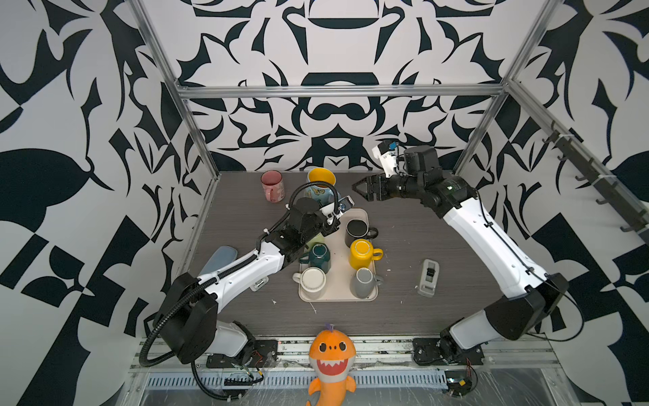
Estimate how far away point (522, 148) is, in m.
0.875
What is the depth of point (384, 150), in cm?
63.8
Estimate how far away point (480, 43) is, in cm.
84.8
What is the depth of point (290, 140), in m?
1.144
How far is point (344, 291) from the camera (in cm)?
87.8
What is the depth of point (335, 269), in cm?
92.4
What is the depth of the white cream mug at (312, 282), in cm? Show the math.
Endpoints: (300, 290), (324, 274)
Actual size ≈ 8.9 cm
Size in pixels = sqrt((324 - 300)^2 + (290 - 274)^2) = 29 px
Focal length ≈ 260 px
Depth = focal length * actual size / size in pixels = 260 * 8.9 / 29 = 79.8 cm
